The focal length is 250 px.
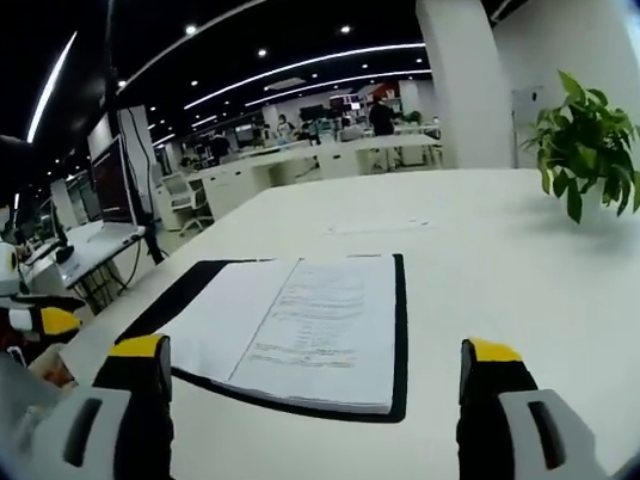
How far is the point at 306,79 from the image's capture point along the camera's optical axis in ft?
17.62

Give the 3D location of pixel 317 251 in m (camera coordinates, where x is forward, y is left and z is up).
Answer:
(0.534, 0.006, -0.024)

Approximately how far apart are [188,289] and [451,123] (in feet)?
9.04

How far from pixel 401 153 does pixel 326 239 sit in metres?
4.59

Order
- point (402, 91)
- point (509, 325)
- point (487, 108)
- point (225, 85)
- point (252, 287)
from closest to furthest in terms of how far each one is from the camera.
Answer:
point (509, 325) < point (252, 287) < point (487, 108) < point (225, 85) < point (402, 91)

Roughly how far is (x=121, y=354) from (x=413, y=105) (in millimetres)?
6938

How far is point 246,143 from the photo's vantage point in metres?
5.50

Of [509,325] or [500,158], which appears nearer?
[509,325]

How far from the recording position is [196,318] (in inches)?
14.82

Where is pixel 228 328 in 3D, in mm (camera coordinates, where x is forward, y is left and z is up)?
(340, 134, -133)

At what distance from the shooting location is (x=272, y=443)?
0.598 ft

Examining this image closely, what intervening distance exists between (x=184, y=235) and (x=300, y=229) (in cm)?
299.0

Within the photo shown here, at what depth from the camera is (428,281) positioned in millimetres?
373

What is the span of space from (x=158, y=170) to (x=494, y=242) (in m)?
4.22

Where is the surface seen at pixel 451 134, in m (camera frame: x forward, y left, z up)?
(2.300, -1.444, 1.134)

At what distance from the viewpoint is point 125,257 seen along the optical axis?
1.62 meters

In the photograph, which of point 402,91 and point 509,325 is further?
point 402,91

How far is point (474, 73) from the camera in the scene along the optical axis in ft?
6.05

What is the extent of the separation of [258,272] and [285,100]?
638.5 centimetres

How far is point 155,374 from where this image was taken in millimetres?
66

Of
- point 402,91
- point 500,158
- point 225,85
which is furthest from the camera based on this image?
point 402,91

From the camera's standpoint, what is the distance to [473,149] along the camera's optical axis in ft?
7.35
